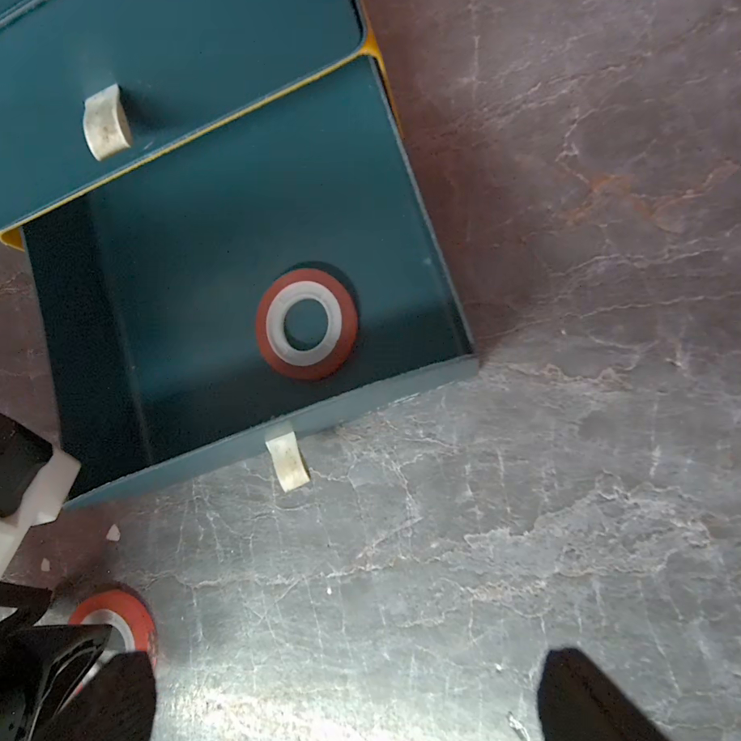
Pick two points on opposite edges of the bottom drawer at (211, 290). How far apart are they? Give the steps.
Physical span: about 19.5 cm
Edge pixels: (48, 347), (426, 217)
Apparent span = sqrt((426 - 48)^2 + (347 - 217)^2) = 400 px
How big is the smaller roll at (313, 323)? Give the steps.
Physical span: about 5.3 cm
Edge pixels: (256, 323), (357, 323)
Apparent span = 357 - 256 = 101 px
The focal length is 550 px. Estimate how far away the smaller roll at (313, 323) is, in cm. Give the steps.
Distance from the camera = focal length * physical span / apparent span = 550 * 5.3 / 101 = 28.9 cm
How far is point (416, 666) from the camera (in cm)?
25.0
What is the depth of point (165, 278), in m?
0.308
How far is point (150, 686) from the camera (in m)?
0.098
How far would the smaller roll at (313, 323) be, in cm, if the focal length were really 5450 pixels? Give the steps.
Distance from the camera = focal length * physical span / apparent span = 5450 * 5.3 / 101 = 286.0 cm
